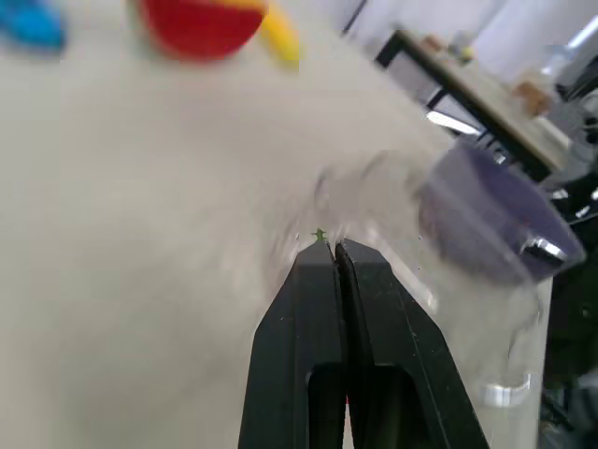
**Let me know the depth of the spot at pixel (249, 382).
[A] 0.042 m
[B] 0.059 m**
[B] 0.059 m

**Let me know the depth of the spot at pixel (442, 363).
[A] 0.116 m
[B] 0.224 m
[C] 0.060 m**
[C] 0.060 m

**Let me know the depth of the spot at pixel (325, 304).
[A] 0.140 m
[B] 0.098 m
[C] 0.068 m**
[C] 0.068 m

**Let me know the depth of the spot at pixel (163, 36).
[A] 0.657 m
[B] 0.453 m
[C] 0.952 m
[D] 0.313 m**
[D] 0.313 m

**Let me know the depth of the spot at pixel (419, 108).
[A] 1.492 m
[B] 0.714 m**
[B] 0.714 m

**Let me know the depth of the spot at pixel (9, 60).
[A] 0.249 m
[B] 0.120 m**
[A] 0.249 m

